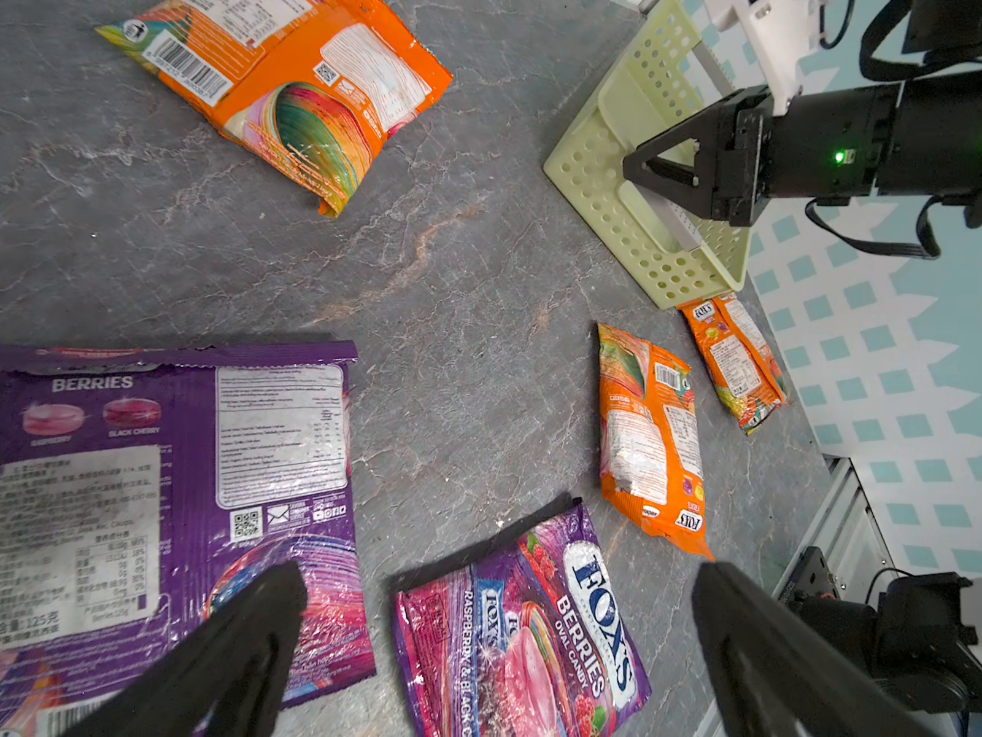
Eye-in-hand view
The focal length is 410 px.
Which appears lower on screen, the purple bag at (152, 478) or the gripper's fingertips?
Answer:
The gripper's fingertips
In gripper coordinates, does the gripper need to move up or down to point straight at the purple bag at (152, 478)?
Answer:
Down
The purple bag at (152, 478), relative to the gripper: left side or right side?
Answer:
Left
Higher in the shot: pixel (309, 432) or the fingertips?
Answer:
Pixel (309, 432)
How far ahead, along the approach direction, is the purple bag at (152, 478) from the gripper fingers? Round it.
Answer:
6 centimetres
